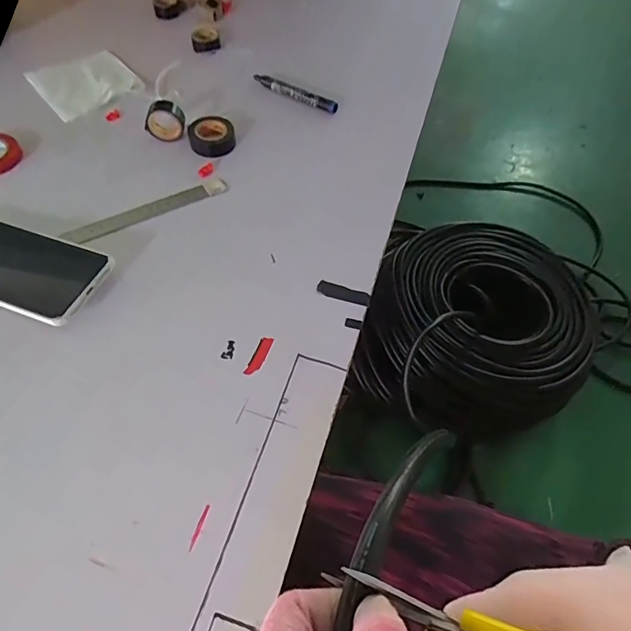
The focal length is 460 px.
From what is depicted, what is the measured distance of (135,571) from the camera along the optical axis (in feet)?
1.656

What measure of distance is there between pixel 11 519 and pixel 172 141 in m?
0.446

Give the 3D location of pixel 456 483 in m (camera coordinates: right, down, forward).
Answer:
(0.321, 0.381, 1.040)

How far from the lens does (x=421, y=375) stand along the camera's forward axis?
1003mm

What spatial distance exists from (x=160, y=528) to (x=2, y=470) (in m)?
0.180

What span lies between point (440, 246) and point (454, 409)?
40.4 cm

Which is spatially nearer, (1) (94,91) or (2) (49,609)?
(2) (49,609)

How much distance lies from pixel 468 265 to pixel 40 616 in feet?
3.310

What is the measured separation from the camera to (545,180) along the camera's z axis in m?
1.732

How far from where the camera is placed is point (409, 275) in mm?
1098

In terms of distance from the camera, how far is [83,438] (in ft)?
1.777

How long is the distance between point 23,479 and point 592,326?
4.276 ft

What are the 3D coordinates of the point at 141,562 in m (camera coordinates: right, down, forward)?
(-0.189, 0.270, 0.511)

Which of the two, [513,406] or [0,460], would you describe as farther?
[513,406]

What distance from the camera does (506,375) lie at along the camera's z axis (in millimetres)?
959

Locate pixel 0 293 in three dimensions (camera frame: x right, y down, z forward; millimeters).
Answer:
(-272, -19, 405)

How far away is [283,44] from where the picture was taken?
2.835 feet

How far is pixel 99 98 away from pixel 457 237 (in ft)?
2.843

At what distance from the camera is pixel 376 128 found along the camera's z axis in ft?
4.710

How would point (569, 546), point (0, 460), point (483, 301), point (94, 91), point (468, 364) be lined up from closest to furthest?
point (569, 546), point (0, 460), point (94, 91), point (468, 364), point (483, 301)

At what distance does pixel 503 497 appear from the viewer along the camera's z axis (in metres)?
1.013

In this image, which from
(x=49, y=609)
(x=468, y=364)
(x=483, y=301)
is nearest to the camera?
(x=49, y=609)

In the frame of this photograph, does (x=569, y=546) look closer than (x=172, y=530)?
Yes
